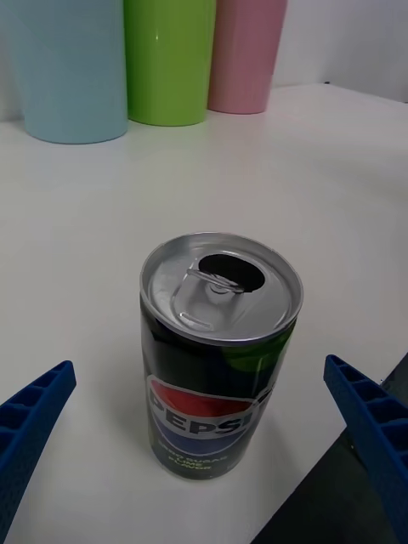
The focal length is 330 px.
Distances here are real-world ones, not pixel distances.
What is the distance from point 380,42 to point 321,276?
1157 mm

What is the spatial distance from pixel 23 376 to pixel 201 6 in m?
0.535

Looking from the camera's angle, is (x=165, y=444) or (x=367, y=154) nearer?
(x=165, y=444)

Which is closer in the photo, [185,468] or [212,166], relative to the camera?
[185,468]

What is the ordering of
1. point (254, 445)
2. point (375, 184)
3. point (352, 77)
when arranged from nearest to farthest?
point (254, 445)
point (375, 184)
point (352, 77)

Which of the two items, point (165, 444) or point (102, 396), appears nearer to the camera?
point (165, 444)

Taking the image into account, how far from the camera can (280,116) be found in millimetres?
662

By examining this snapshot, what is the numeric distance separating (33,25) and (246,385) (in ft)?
1.543

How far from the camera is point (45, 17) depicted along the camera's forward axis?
14.76 inches

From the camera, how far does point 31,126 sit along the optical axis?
0.467m

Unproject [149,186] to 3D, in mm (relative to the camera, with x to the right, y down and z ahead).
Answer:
(-62, -101, 387)

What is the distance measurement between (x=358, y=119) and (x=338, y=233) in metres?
0.491

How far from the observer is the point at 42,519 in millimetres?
141

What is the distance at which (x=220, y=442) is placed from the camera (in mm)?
129

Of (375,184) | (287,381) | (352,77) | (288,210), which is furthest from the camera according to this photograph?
(352,77)

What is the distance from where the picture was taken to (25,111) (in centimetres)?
45.9

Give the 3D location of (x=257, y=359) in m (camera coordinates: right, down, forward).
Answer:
(0.016, 0.025, 0.097)

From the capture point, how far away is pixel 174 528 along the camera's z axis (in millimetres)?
142

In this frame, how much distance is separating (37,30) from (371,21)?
39.95 inches

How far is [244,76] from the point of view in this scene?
0.610m

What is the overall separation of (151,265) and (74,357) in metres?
0.123

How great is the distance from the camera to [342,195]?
40.8 centimetres

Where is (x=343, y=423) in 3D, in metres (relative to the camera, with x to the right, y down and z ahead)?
(0.078, 0.083, 0.183)
